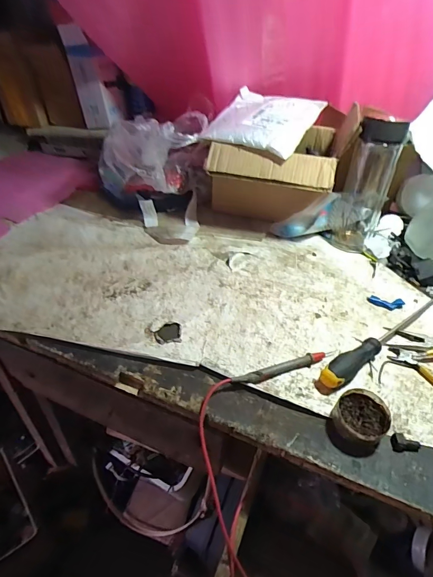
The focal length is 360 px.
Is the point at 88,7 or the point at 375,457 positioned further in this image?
the point at 88,7

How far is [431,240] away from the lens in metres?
0.58

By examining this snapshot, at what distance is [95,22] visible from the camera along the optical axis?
2.132 ft

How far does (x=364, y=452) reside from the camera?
366mm

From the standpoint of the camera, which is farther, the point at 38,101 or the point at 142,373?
the point at 38,101

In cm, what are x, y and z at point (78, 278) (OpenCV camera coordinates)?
(-21.1, -1.6, 54.6)

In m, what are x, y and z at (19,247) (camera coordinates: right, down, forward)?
(-0.328, -0.068, 0.593)

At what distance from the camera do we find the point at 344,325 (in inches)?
19.62

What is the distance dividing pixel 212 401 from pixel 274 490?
0.521ft

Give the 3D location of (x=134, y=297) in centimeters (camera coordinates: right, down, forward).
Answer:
(-11.9, 1.3, 51.8)

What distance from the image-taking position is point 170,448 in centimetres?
52.5

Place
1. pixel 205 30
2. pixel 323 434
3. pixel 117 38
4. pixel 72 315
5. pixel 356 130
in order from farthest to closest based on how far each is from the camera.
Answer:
pixel 117 38 → pixel 205 30 → pixel 356 130 → pixel 72 315 → pixel 323 434

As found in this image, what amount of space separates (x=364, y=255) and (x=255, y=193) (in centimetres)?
23.3

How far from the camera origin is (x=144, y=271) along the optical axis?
569mm

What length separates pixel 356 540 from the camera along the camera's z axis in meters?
0.45

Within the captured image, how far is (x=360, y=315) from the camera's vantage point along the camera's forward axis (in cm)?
51.6

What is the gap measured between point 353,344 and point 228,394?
0.613ft

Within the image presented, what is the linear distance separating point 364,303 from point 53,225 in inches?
21.57

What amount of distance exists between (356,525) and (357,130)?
21.88 inches

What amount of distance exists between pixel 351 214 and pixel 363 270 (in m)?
0.12

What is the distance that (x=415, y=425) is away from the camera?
1.282 feet

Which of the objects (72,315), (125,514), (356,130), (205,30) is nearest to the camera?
(72,315)

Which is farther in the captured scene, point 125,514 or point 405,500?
point 125,514
